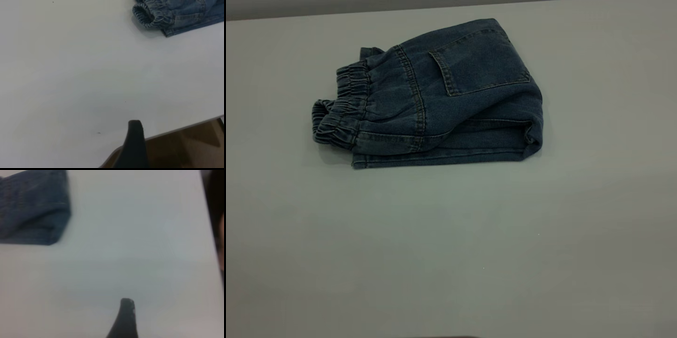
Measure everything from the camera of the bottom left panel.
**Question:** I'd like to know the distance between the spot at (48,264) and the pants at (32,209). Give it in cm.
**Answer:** 15.1 cm

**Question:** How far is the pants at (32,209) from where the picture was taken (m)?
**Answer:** 0.532 m

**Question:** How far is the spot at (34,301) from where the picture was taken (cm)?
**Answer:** 44.5 cm

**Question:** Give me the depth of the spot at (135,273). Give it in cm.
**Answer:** 47.0 cm

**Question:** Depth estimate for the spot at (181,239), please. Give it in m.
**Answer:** 0.510 m

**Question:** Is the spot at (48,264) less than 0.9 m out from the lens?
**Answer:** yes

